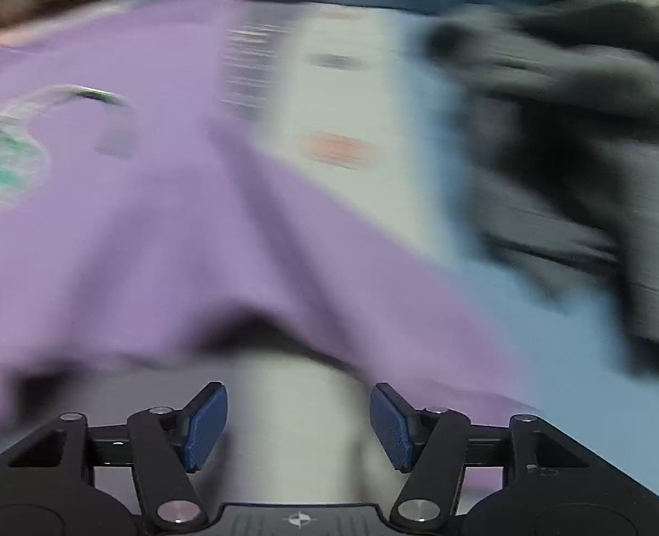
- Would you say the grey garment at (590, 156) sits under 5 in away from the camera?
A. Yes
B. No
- B.
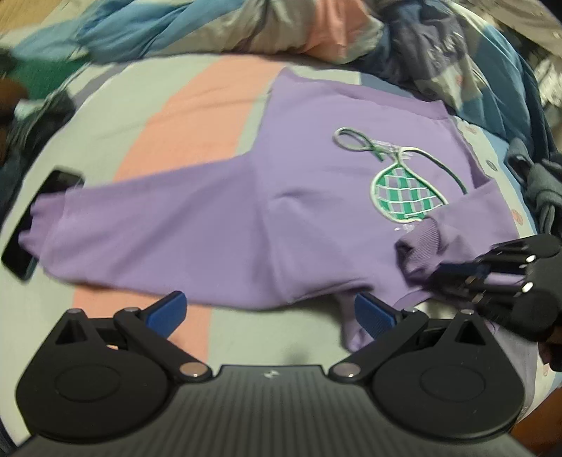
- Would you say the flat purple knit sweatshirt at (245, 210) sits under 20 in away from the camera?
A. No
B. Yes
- B.
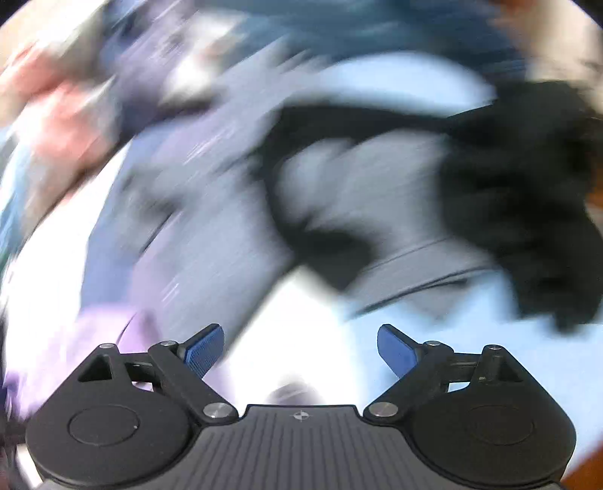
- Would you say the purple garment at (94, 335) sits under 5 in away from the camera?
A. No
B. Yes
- A.
